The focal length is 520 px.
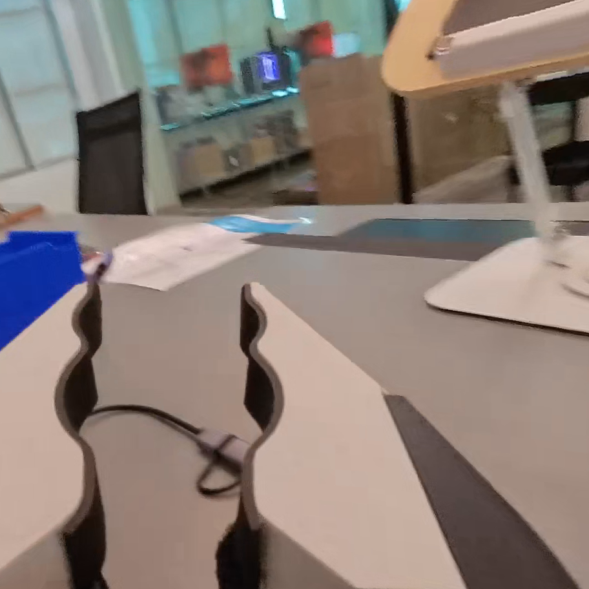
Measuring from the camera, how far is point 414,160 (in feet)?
12.65

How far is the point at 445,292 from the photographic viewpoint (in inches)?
17.88

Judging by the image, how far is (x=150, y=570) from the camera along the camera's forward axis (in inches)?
8.46

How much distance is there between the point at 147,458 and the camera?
29.5 cm

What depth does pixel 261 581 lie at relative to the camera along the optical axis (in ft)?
0.24

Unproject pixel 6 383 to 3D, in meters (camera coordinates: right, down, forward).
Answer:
(-0.052, 0.016, 0.083)

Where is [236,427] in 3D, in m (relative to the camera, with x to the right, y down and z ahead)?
(-0.039, 0.083, 0.316)

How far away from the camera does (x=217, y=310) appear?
51.7 centimetres

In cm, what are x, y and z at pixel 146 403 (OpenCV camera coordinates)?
(-10.9, 8.0, 35.9)

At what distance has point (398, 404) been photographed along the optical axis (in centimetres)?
9.6

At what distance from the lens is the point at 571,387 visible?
31.4 cm

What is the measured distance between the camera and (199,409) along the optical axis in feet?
1.12
